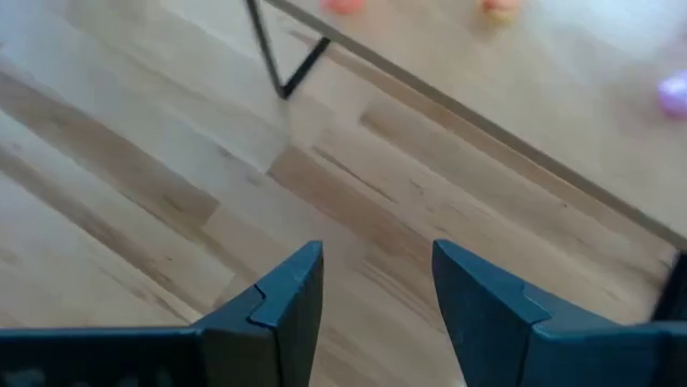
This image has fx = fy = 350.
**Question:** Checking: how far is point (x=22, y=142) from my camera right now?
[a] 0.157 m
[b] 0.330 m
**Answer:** b

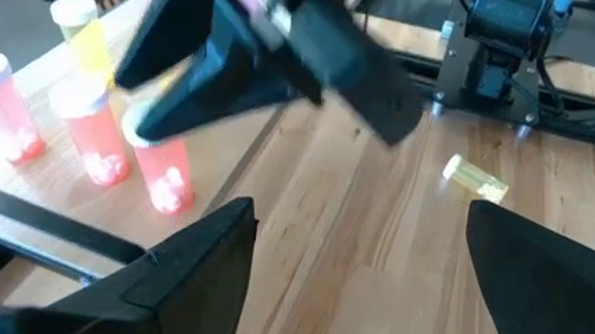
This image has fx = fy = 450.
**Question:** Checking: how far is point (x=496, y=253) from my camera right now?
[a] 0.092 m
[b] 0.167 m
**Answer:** a

